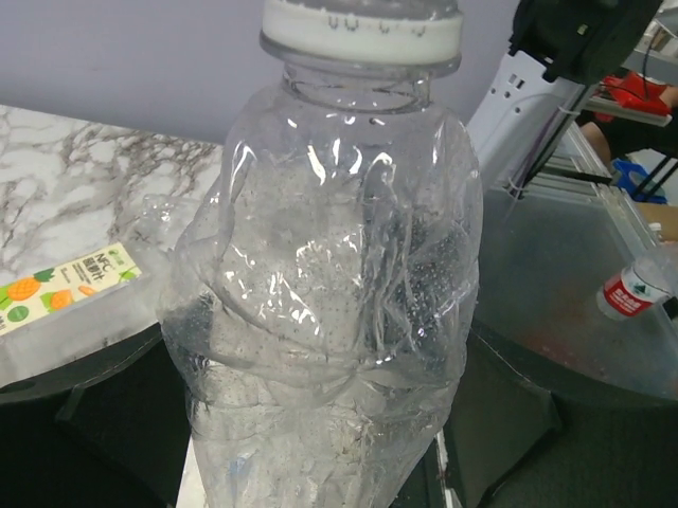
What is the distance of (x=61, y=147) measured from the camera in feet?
2.138

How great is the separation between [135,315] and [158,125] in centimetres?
41.9

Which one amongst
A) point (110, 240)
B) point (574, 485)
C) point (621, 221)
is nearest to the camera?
point (574, 485)

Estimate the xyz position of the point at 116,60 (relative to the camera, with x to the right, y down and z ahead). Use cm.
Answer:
(-37.2, -32.6, 67.5)

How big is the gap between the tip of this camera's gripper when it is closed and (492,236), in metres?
0.637

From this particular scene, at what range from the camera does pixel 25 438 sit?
6.1cm

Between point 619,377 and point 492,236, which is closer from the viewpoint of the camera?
point 619,377

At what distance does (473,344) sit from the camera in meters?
0.110

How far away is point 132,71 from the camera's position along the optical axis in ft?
2.256

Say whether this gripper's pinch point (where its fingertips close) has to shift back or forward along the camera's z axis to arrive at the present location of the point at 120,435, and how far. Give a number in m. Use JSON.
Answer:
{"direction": "back", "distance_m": 0.062}

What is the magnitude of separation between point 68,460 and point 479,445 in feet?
0.290

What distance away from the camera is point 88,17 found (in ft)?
2.059

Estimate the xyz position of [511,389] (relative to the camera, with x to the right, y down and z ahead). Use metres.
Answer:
(0.034, 0.026, 0.083)

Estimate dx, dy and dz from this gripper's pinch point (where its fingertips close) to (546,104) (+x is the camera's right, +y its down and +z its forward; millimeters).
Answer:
(197, -164, 236)

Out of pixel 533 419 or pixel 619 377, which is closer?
pixel 533 419

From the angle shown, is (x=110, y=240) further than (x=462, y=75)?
No

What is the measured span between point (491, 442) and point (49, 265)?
0.586m

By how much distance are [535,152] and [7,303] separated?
0.821 m

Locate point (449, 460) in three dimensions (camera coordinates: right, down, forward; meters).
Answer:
(0.121, 0.228, 0.465)

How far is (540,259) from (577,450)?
0.721m

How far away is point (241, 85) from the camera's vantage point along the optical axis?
0.703 m

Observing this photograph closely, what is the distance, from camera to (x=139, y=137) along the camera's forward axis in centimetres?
70.6

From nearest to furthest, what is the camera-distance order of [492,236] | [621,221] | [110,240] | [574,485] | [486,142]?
[574,485] < [486,142] < [110,240] < [492,236] < [621,221]

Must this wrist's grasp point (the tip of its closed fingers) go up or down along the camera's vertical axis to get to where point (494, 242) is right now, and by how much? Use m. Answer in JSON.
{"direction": "up", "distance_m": 0.047}

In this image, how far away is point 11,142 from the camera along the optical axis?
0.636m

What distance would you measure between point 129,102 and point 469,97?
59.4cm

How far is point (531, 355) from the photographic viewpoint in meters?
0.093
